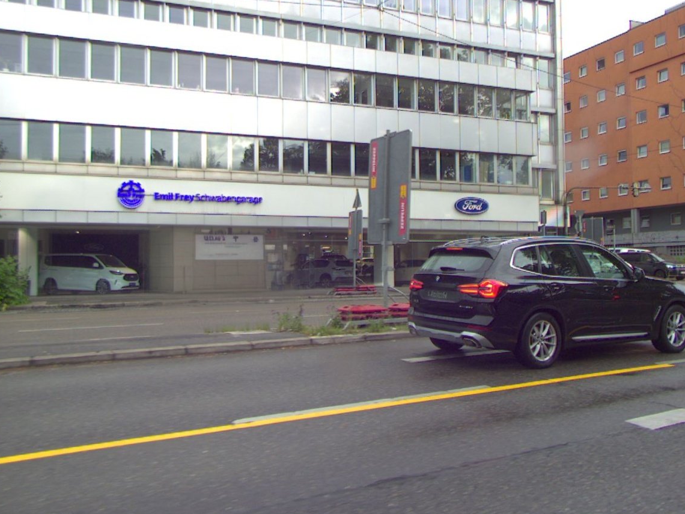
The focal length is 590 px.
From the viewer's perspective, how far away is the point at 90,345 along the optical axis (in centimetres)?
785

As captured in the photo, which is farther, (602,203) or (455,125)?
(602,203)

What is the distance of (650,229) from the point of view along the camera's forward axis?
7090cm

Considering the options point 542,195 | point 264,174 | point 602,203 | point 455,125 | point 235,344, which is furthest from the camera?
point 602,203

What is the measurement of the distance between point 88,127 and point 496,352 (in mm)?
21677

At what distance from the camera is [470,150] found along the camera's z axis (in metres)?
32.9

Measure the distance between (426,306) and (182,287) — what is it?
2009 centimetres

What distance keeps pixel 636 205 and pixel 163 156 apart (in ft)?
215

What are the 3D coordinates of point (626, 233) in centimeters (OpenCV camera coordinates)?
(3384, -272, 7392)

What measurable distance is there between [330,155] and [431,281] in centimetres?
2908

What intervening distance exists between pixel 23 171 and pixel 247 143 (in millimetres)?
10632

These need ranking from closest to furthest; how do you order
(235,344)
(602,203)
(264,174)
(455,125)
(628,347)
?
(235,344), (628,347), (264,174), (455,125), (602,203)

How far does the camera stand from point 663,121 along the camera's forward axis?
69535mm

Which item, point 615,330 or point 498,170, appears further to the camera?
point 498,170

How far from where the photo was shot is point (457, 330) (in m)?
7.42

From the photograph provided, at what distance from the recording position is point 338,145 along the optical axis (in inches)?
1293

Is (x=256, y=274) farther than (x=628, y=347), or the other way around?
(x=256, y=274)

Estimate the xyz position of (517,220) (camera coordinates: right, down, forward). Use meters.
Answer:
(9.61, -1.95, 33.61)

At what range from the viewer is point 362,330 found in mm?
9941

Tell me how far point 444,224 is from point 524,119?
7.65 metres

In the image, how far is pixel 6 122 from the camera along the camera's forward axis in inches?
1021

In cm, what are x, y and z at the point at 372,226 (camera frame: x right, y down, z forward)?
(57, -56, 1165)

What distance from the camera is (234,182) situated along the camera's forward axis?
2682 centimetres
